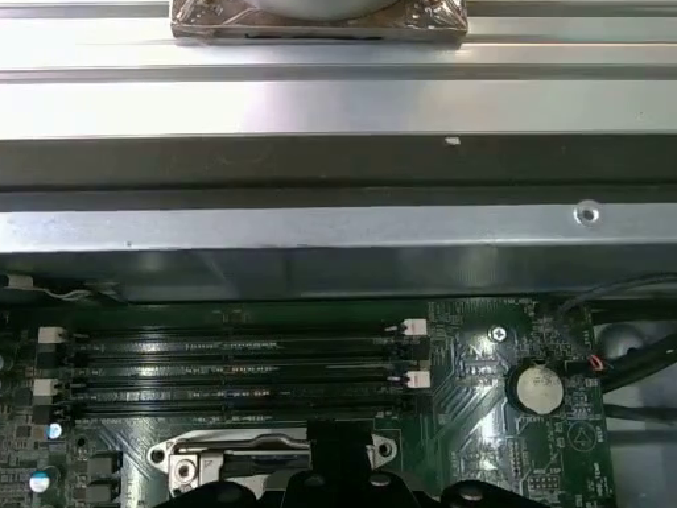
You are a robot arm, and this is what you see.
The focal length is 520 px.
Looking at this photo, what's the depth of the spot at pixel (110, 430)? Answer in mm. 215 millimeters.
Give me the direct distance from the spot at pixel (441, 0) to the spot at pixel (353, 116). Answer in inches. 3.2 inches.
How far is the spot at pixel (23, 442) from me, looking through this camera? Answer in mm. 211 millimeters.
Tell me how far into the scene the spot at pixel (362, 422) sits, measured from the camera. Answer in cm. 22.4 centimeters.
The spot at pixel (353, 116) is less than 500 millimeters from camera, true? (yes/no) Yes.
